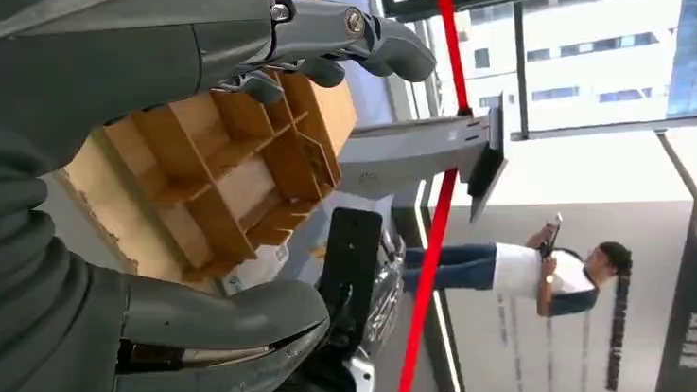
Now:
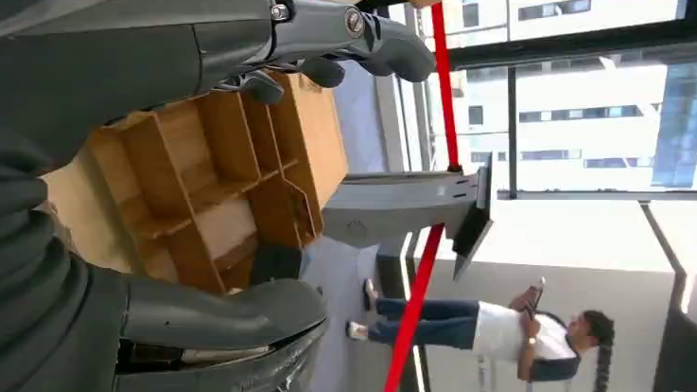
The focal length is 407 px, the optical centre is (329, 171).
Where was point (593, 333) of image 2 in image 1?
[611, 265]
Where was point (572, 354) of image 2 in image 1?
[591, 286]
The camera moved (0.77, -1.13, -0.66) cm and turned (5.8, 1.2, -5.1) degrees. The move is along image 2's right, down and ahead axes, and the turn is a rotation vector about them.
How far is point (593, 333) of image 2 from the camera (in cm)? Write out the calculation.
In image 1: (611, 265)
Lens distortion: small
Without the rotation = (611, 265) rotated by (-5.8, -1.2, 5.1) degrees = (596, 333)
Parallax in x = 596 - 593 = 3 px, too small to triangulate
Estimated depth ≈ 188.8 cm
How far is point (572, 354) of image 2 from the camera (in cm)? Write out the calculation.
In image 1: (591, 286)
Lens distortion: small
Without the rotation = (591, 286) rotated by (-5.8, -1.2, 5.1) degrees = (575, 353)
Parallax in x = 575 - 572 = 3 px, too small to triangulate
Estimated depth ≈ 188.0 cm
